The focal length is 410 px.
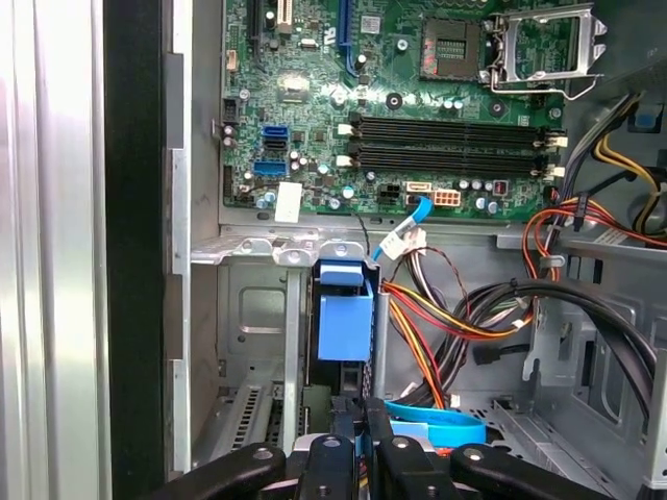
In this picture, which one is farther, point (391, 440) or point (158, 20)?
point (158, 20)

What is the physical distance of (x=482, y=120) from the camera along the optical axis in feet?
0.989

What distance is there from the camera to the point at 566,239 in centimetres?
29.0

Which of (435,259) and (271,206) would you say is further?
(435,259)

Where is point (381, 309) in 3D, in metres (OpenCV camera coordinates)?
(0.021, 0.023, 0.177)

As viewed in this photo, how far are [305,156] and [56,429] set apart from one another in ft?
0.965

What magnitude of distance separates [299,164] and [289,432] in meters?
0.186

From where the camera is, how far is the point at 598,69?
277 millimetres

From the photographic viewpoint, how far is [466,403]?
1.103ft

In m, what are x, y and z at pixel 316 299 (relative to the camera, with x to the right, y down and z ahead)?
(-0.007, 0.018, 0.167)

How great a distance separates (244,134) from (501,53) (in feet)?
0.631

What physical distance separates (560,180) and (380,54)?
0.162m

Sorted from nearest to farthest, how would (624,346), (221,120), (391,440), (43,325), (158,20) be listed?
(391,440), (158,20), (624,346), (221,120), (43,325)

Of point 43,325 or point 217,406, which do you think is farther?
point 43,325

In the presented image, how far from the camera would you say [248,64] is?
0.288m

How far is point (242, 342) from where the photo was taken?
325 mm

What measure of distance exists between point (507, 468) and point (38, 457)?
38.0 centimetres

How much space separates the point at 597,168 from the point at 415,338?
0.206 meters

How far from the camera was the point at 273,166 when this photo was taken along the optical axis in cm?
29.4

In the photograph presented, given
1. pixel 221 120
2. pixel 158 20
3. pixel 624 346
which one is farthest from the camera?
pixel 221 120

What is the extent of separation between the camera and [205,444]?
23.8 cm

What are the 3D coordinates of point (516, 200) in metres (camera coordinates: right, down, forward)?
(0.138, -0.042, 0.309)

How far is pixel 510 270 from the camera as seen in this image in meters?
0.326
